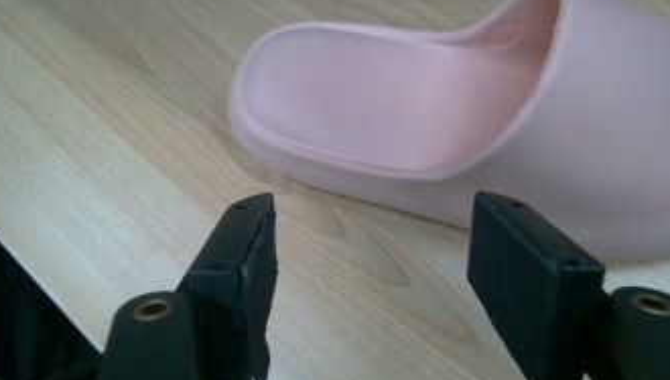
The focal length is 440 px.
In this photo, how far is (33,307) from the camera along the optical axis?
0.904ft

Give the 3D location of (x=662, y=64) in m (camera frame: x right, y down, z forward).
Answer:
(0.124, -0.047, 0.165)

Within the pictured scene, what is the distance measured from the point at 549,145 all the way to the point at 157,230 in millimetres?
186

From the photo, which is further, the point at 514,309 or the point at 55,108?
the point at 55,108

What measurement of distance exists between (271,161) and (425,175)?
7.8cm

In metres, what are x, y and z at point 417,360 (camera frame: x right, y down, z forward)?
(0.037, 0.077, 0.198)

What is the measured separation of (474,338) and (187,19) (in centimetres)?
24.3

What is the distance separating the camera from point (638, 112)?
162 mm

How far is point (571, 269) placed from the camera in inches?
2.75

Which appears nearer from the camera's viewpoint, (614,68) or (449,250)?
(614,68)

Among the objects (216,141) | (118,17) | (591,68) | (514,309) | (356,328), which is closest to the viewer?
(514,309)

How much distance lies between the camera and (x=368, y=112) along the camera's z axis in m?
0.211

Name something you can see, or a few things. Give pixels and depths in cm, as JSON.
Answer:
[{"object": "pale pink foam-like slipper", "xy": [476, 112], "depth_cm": 20.7}]

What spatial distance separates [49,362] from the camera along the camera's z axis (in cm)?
26.8

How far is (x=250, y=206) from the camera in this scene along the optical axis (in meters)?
0.102

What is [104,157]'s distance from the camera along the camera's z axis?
24.4cm

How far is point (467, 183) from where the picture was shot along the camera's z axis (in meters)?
0.179

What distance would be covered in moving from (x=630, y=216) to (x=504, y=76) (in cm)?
8.3
